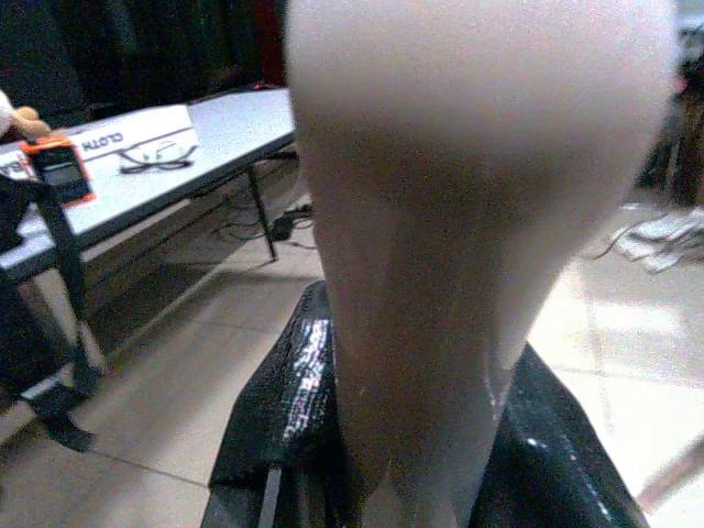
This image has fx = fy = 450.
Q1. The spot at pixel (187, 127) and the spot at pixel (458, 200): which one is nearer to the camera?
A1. The spot at pixel (458, 200).

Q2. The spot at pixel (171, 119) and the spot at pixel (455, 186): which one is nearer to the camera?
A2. The spot at pixel (455, 186).

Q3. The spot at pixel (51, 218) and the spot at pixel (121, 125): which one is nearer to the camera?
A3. The spot at pixel (51, 218).

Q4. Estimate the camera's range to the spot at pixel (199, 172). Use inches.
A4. 26.4 inches.

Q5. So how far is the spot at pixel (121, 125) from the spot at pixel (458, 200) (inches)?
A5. 41.0 inches.

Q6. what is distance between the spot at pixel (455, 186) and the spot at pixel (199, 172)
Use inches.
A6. 26.9 inches.

